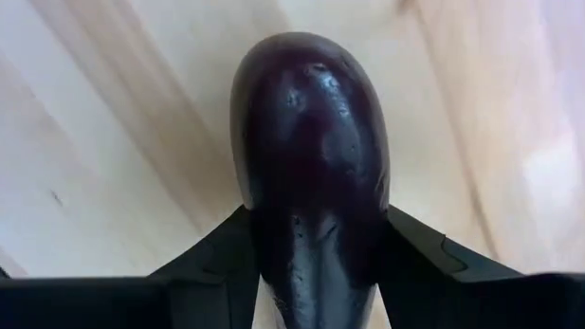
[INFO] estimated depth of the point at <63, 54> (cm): 10.1
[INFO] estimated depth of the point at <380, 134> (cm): 7.7
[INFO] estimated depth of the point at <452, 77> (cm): 11.7
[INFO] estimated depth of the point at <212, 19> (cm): 10.3
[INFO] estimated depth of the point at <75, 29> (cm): 9.9
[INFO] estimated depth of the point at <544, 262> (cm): 14.7
